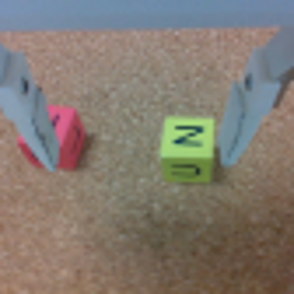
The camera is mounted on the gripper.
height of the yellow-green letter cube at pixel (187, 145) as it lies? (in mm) 34mm
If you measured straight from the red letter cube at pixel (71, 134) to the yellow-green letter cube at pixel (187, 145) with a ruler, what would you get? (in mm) 87mm
